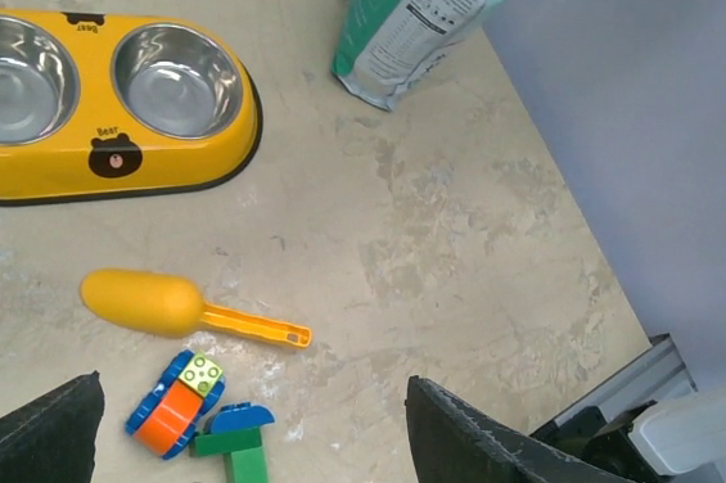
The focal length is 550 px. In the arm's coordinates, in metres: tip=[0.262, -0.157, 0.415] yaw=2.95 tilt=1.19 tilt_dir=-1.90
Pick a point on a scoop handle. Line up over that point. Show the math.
Scoop handle: pixel (224, 319)
Where the gripper would land: (124, 450)
Offset right in the image ≈ 0.084 m
Offset up in the image ≈ 0.129 m
Image right, in the arm's axes = (cos(yaw), sin(yaw)) = (cos(2.95), sin(2.95)) = (-0.982, 0.190)
Image up, in the arm's axes = (-sin(yaw), cos(yaw)) = (-0.190, -0.982)
Move = offset right · image right + offset up · image up = 0.084 · (-0.982, 0.190) + 0.129 · (-0.190, -0.982) = (-0.107, -0.111) m
Goal = tip + move = (0.262, -0.157) + (-0.107, -0.111) = (0.155, -0.268) m
Distance to move = √((-0.107)² + (-0.111)²) = 0.154 m
Lined up before moving (within 0.02 m)? 0.154 ≥ 0.02, so no
